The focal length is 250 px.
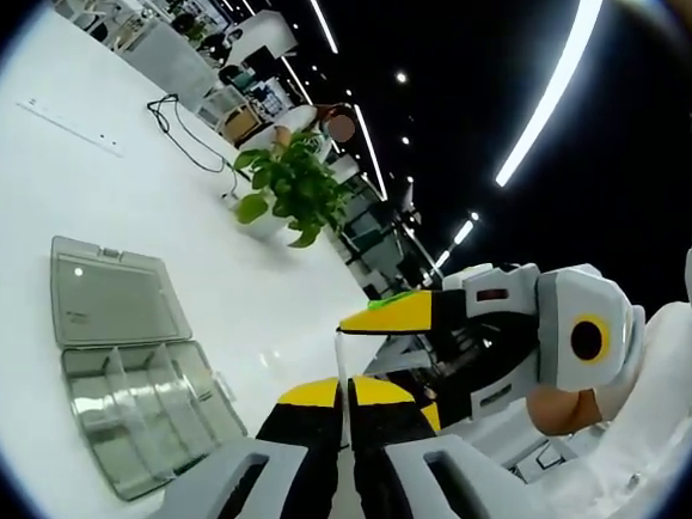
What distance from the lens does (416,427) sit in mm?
62

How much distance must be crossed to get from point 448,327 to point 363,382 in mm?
56

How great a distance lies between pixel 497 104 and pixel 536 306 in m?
3.121

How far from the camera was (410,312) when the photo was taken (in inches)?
4.78

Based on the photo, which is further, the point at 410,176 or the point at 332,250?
the point at 410,176

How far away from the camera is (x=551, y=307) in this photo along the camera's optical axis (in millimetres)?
112

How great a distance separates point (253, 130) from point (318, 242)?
12.473 feet

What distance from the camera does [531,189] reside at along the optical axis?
2.425 m

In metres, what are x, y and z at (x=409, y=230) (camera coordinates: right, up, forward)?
(1.391, 0.648, 5.401)

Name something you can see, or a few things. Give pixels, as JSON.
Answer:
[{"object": "thin clear divider", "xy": [338, 364]}]

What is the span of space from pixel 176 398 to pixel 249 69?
4.100 meters

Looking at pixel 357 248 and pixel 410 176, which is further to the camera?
pixel 410 176

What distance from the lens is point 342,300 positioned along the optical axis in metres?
1.116

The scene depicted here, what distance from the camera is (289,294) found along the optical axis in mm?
654

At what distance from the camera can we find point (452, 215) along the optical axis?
4.629 metres

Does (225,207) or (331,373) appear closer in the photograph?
(331,373)

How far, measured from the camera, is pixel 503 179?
2235mm

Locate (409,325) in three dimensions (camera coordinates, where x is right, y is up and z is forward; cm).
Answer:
(3.2, -3.3, 12.0)
